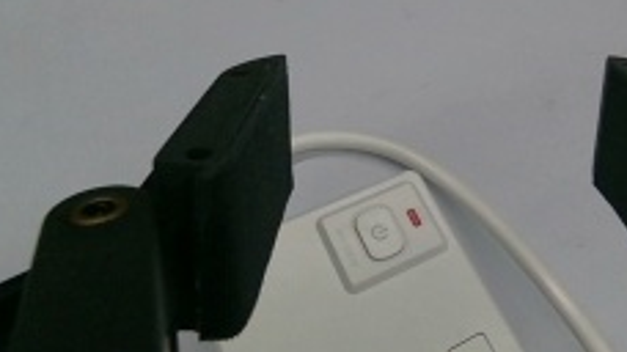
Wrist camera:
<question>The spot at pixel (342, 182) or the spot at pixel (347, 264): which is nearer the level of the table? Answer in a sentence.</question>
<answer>It's the spot at pixel (342, 182).</answer>
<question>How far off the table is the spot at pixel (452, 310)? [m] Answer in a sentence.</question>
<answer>Its height is 0.025 m.</answer>
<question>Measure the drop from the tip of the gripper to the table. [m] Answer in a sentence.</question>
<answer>The drop is 0.127 m.</answer>
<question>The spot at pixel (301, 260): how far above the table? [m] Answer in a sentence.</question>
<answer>It's 0.025 m up.</answer>
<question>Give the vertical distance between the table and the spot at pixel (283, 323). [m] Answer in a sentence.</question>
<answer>Its height is 0.024 m.</answer>
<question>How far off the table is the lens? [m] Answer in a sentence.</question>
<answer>The camera is at 0.222 m.</answer>
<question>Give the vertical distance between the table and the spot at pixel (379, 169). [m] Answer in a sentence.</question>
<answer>Its height is 0.000 m.</answer>
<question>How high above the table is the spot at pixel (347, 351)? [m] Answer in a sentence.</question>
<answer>It's 0.025 m up.</answer>
